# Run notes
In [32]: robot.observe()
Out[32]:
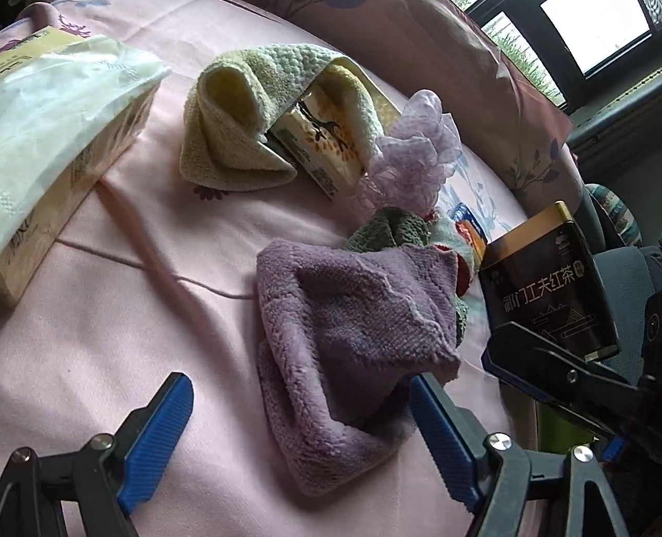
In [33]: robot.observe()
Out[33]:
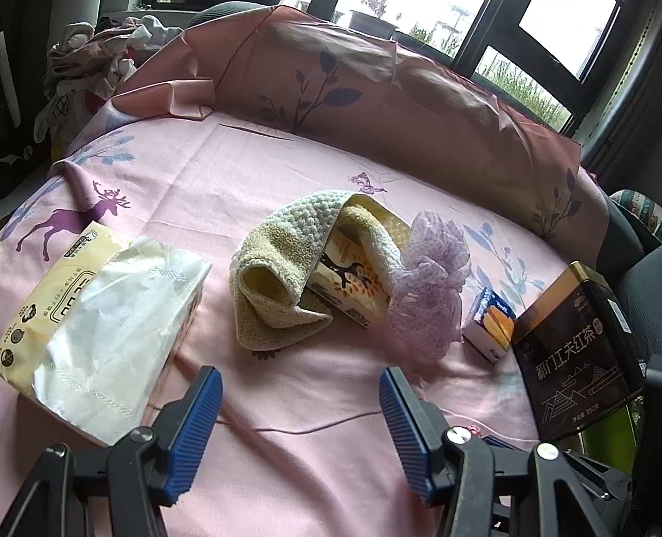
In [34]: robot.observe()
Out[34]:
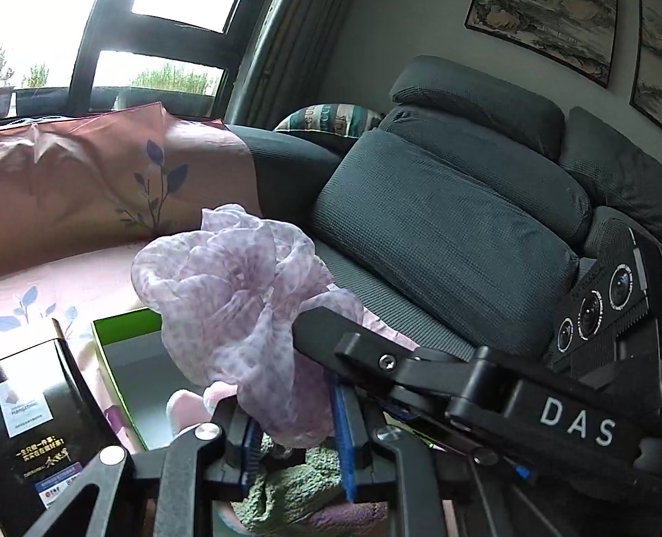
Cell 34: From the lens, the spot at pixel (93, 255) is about 15.8 inches away.
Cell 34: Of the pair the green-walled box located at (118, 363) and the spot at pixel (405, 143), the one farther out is the spot at pixel (405, 143).
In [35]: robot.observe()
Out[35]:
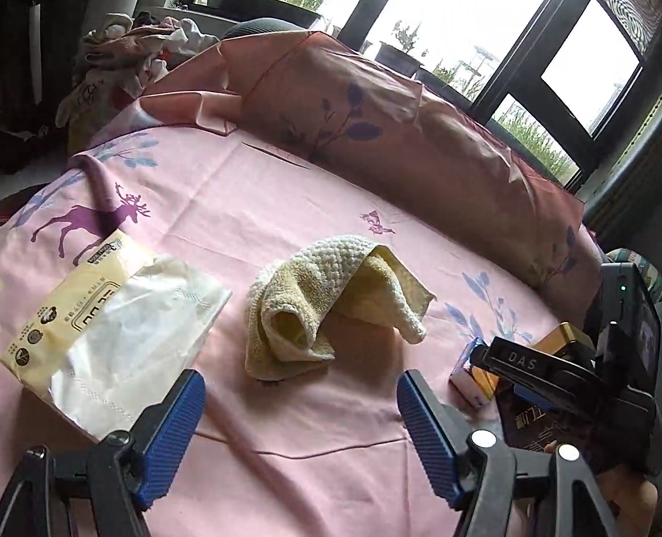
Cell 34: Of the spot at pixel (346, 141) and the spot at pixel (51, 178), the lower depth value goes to the spot at pixel (51, 178).
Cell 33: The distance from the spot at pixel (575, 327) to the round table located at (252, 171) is 15.1 inches.
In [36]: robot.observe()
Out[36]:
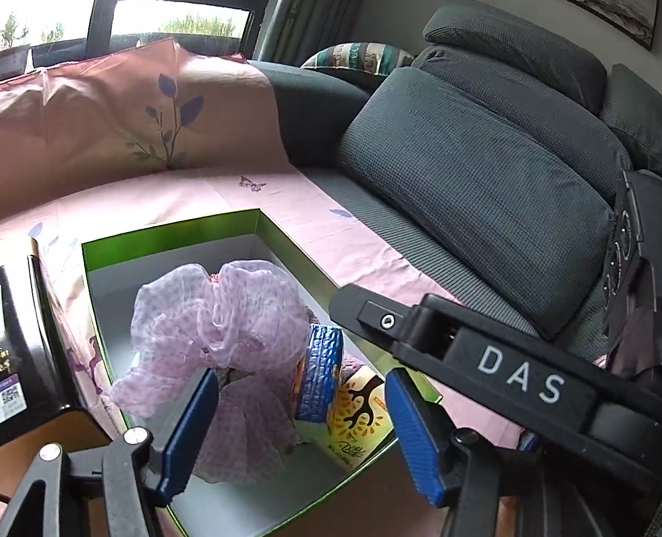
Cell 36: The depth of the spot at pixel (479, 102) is 25.6 inches.
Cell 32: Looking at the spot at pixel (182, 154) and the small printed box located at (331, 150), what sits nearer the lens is the spot at pixel (182, 154).
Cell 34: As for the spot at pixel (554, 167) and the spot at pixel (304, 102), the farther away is the spot at pixel (304, 102).
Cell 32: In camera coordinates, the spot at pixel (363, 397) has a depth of 5.2 inches.
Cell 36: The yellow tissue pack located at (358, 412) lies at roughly 8.7 inches from the camera.
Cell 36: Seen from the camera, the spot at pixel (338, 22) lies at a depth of 40.0 inches.
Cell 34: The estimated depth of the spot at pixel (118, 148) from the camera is 17.4 inches.
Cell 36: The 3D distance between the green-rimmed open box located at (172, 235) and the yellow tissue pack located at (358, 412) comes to 9.3 inches.
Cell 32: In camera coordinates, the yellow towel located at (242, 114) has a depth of 5.4 inches.
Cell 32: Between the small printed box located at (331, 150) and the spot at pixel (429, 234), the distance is 3.4 inches.
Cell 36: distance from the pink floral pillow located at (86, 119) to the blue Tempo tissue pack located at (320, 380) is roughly 21.3 inches
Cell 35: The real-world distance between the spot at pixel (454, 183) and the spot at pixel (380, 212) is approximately 7.4 inches.
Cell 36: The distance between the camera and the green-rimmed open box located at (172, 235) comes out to 11.3 inches.
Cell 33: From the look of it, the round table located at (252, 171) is 13.8 inches from the camera.
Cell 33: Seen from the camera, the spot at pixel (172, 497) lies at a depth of 2.2 inches.
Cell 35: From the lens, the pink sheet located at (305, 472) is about 7.0 inches away.
